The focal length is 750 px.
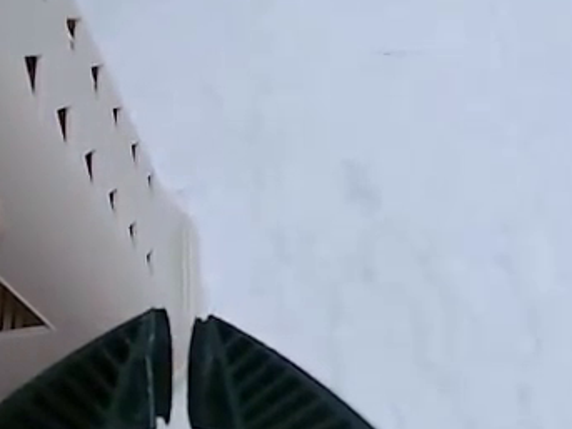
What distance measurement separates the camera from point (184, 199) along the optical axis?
0.946ft

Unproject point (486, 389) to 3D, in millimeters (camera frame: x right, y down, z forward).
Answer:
(60, 53, 233)

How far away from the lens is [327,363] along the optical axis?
0.24 meters

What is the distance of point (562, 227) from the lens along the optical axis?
25.7 cm

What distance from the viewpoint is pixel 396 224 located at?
268 millimetres

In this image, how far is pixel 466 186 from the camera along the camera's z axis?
0.891ft

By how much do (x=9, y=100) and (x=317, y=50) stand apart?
20.2 centimetres

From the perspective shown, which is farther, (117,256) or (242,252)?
(242,252)

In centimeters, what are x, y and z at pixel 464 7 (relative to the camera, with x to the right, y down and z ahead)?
(7.2, -8.4, 31.7)

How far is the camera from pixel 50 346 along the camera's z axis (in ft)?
0.69

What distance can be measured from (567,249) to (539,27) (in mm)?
99

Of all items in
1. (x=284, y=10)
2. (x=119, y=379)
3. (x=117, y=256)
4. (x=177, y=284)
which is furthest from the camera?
(x=284, y=10)

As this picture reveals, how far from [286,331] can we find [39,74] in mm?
135

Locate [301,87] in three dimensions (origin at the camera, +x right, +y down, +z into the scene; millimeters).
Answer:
(6, -52, 309)

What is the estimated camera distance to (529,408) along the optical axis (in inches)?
8.98

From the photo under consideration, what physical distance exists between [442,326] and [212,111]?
0.13 metres

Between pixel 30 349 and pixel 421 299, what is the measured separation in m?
0.12

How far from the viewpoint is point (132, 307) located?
21.4cm

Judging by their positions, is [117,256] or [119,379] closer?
[119,379]

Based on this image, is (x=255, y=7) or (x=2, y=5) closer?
(x=2, y=5)

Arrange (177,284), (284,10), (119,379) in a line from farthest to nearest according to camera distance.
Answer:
1. (284,10)
2. (177,284)
3. (119,379)

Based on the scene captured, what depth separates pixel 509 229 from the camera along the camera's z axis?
0.26 meters

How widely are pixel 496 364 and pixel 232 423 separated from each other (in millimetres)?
146
